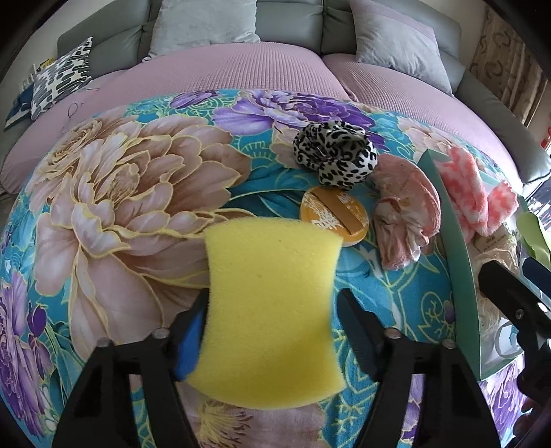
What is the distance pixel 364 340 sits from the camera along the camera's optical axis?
75 mm

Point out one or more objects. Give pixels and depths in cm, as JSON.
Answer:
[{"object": "orange powder puff", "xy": [333, 214], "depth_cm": 13.6}, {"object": "floral cloth", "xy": [113, 206], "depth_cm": 14.8}, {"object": "yellow sponge", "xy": [272, 310], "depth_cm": 9.2}, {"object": "leopard-print scrunchie", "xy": [333, 151], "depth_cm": 13.3}, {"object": "pink scrunchie", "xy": [402, 220], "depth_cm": 12.3}]

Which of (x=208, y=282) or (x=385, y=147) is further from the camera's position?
(x=385, y=147)

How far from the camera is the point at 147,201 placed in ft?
0.496

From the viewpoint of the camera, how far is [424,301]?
0.127 meters

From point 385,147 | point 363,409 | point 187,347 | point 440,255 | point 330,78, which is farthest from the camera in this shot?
point 330,78

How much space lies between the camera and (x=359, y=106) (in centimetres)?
25.7

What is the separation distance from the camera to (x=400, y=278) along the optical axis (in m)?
0.135

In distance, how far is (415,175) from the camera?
0.362 ft

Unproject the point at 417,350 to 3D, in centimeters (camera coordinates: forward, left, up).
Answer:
(6.4, -6.0, -4.7)

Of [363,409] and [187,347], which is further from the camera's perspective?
[363,409]

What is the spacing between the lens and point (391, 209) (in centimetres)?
13.6

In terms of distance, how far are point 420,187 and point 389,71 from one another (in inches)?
23.93

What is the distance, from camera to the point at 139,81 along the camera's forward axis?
12.34 inches

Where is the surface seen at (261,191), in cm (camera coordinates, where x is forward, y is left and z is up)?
(16.3, 1.0, 3.6)

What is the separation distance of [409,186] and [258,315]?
11.6 centimetres

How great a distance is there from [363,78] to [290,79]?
227 millimetres

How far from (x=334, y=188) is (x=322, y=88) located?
296mm
